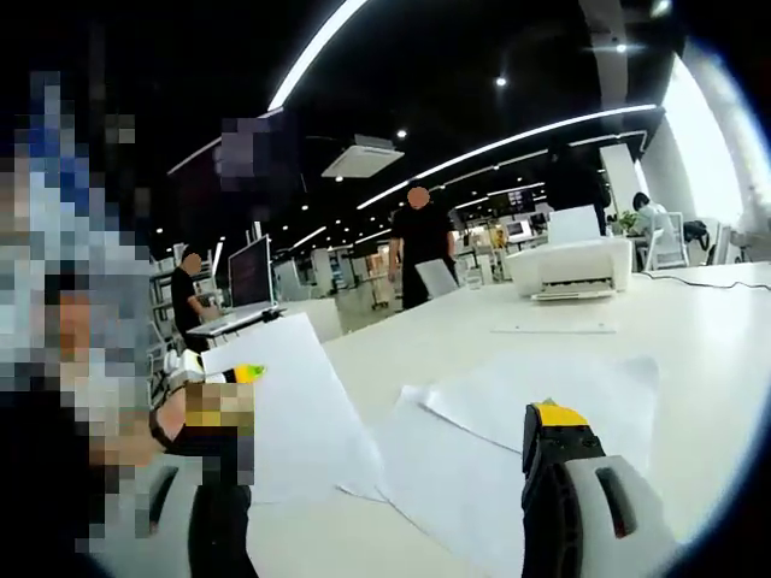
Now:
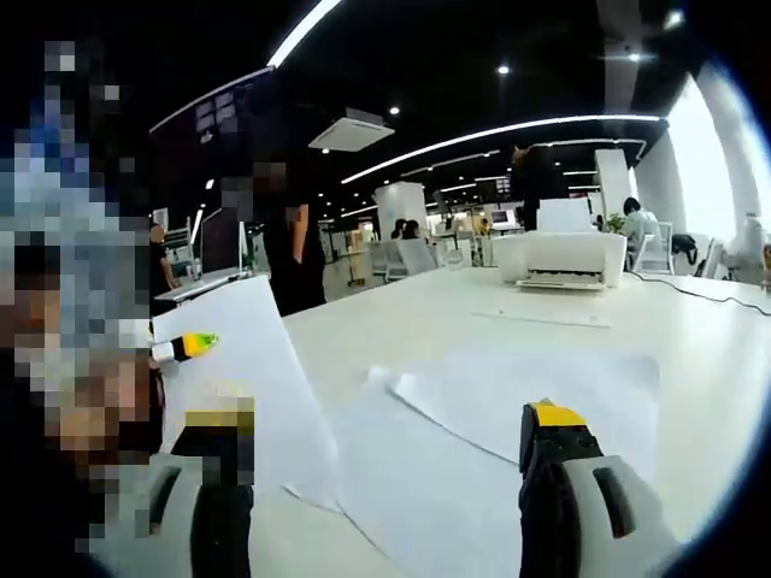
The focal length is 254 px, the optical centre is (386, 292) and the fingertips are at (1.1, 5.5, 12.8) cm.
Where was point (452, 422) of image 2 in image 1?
[479, 428]
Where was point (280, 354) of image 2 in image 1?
[323, 379]
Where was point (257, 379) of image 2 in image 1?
[304, 401]
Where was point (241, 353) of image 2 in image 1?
[288, 380]
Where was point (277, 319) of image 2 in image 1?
[318, 347]
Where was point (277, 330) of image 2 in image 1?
[319, 357]
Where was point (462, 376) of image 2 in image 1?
[483, 388]
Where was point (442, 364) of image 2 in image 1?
[467, 379]
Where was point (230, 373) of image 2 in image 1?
[279, 398]
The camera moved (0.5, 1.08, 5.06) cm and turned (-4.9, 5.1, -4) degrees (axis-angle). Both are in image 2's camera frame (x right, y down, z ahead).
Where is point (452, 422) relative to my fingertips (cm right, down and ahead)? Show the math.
In image 1: (479, 428)
Lens distortion: too large to triangulate
Estimated depth: about 21.1 cm
Right of the camera: about 6.2 cm
Down from the camera: about 12.2 cm
Offset = (right, down, depth) - fingertips = (6.2, 12.2, 21.1) - (1.1, 5.5, 12.8) = (5.1, 6.7, 8.3) cm
Between the fingers? no
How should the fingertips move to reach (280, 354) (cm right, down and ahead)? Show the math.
In image 1: (323, 379)
Lens distortion: too large to triangulate
Estimated depth: about 28.8 cm
Right of the camera: about -13.1 cm
Down from the camera: about 7.7 cm
Offset = (right, down, depth) - fingertips = (-13.1, 7.7, 28.8) - (1.1, 5.5, 12.8) = (-14.2, 2.2, 16.0) cm
Between the fingers? no
